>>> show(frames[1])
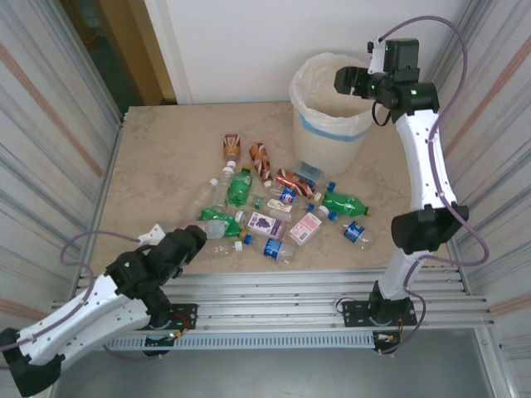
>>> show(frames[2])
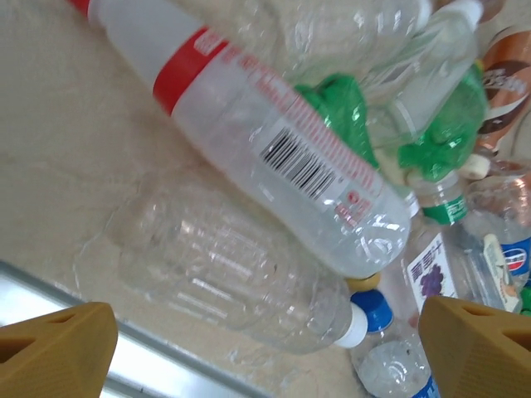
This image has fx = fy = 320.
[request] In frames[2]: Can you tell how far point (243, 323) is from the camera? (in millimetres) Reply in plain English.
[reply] 165 mm, roughly.
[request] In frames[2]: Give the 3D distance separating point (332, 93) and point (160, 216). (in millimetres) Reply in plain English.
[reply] 126 mm
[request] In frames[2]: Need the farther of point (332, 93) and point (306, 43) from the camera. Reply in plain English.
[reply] Point (332, 93).
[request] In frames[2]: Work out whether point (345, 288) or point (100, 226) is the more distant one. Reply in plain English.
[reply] Point (345, 288) is further away.
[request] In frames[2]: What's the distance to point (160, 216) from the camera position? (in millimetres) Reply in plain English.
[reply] Estimated at 178 mm.
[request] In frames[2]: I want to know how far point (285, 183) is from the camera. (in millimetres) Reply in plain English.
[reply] The camera is 155 mm from point (285, 183).
